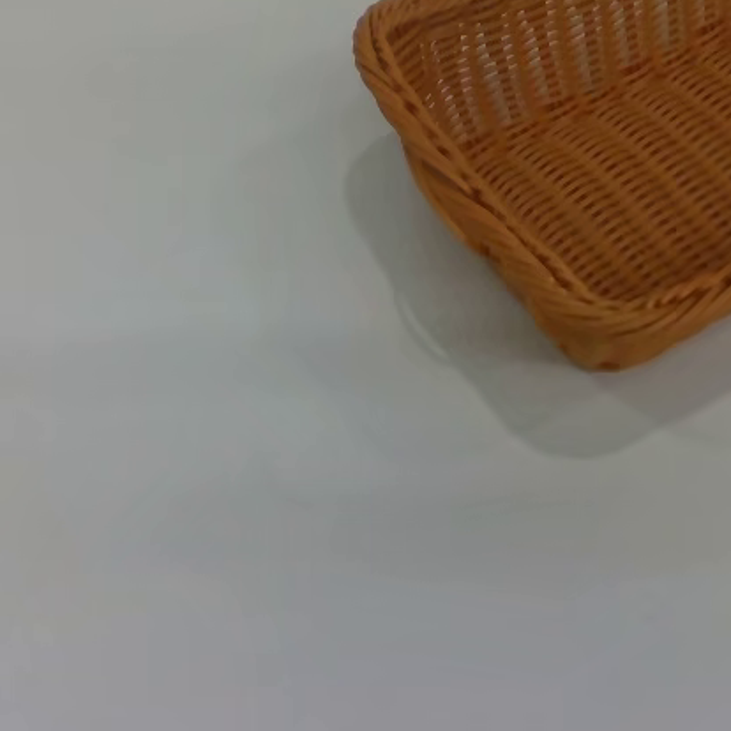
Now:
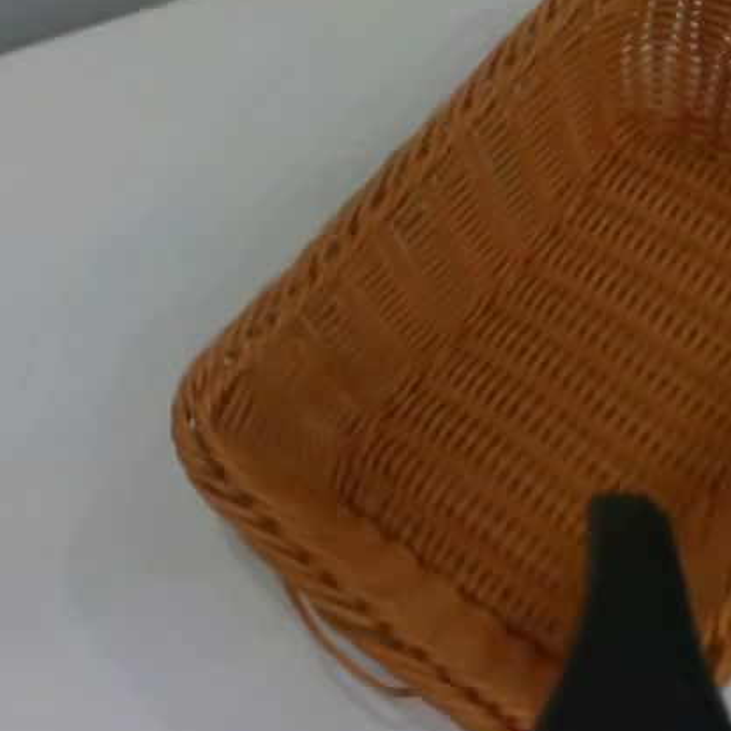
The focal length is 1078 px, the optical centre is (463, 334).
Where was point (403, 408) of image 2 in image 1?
[522, 145]
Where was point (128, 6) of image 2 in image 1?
out of view
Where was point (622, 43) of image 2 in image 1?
out of view
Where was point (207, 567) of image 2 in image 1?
[325, 218]
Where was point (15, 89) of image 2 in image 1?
out of view
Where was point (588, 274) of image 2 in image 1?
[708, 97]
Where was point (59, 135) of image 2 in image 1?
out of view
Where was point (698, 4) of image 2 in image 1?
out of view
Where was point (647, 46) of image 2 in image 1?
out of view
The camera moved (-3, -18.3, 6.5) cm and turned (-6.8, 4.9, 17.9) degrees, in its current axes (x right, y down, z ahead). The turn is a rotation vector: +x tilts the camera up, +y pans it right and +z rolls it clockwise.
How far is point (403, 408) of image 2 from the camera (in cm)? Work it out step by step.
In image 1: (522, 145)
Lens distortion: small
Corrected for the turn = (522, 145) rotated by (6.8, -4.9, -17.9) degrees = (348, 16)
Parallax in y = 16 − 408 = -392 px
Pixels from centre = 16 − 334 = -318 px
Depth = (focal length × move down − pixels from centre × move ahead) / parallax = (1078 × (-18.3) − (-318) × 6.5) / (-392) = (-19727.4 − (-2067)) / (-392) = -17660.4 / (-392) = 45.1 cm
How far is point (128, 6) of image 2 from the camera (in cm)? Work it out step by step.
In image 1: out of view, so can't triangulate
Estimated depth ≈ 61.1 cm
